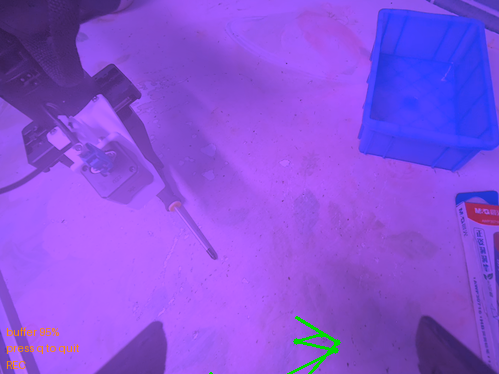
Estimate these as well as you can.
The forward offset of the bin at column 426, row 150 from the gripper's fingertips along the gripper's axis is 20.7 cm.
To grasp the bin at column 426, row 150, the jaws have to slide right.
